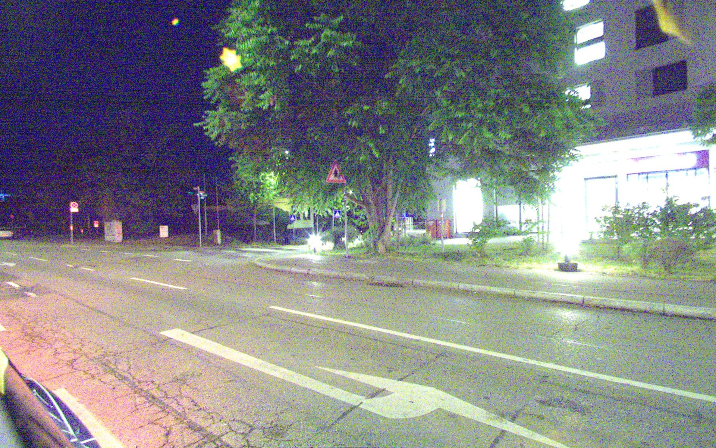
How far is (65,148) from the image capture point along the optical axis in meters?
37.7

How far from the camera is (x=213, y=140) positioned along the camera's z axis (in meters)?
10.9

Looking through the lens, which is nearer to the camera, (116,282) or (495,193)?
(116,282)

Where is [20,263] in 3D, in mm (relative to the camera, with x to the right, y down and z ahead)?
(-13614, 1633, 15264)

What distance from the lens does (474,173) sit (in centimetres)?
1196

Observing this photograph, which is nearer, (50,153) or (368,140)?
(368,140)

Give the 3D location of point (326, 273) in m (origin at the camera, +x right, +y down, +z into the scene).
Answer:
(-0.71, 1.33, 9.99)

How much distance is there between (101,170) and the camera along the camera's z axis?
27.6m

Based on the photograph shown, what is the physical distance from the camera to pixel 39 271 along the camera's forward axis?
12.4 metres

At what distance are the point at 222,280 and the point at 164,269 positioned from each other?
4.09 m

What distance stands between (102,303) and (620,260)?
12.3 meters

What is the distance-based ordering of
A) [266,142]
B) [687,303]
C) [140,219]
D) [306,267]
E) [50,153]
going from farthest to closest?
[50,153] > [140,219] > [266,142] > [306,267] > [687,303]

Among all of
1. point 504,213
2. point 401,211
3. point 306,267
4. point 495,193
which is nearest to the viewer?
point 306,267

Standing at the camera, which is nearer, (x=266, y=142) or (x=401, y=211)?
(x=266, y=142)

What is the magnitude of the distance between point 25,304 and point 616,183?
22.0 meters

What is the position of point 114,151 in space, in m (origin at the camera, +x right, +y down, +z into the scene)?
(-18.69, -5.46, 29.20)

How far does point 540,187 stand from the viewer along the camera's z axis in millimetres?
10006

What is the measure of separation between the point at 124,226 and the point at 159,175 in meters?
4.89

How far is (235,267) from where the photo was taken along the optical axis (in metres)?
12.7

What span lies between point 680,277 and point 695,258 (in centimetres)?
66

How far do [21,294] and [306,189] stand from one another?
8.82m

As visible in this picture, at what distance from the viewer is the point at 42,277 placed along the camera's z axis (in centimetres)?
1065

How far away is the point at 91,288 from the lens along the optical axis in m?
8.62
